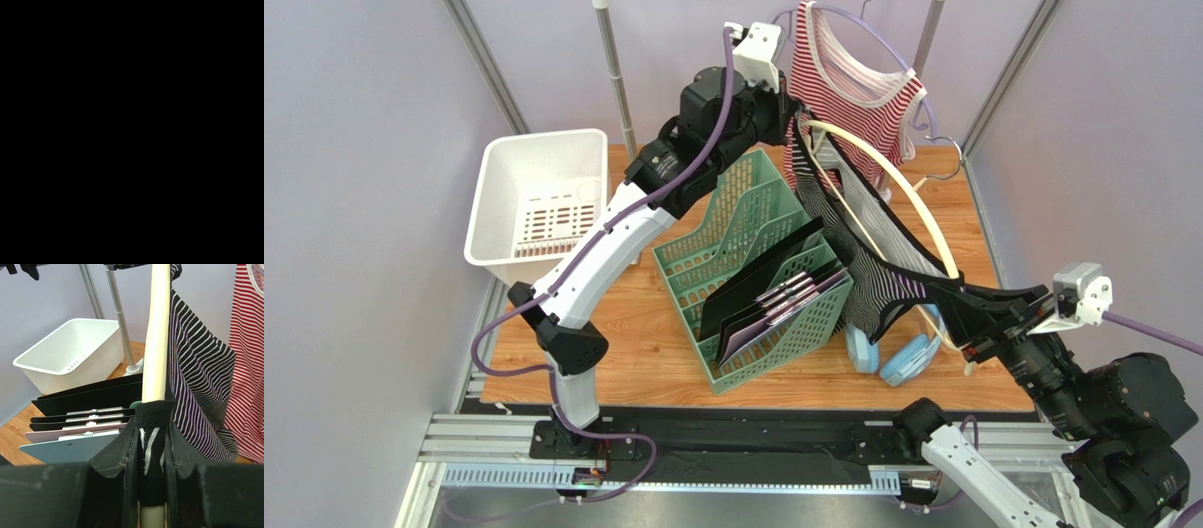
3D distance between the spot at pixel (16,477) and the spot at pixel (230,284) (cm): 82
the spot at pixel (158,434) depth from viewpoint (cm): 11
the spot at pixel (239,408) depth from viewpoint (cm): 65
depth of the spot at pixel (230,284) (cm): 70
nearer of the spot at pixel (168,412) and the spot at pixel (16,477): spot at pixel (16,477)
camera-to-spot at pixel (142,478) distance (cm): 10
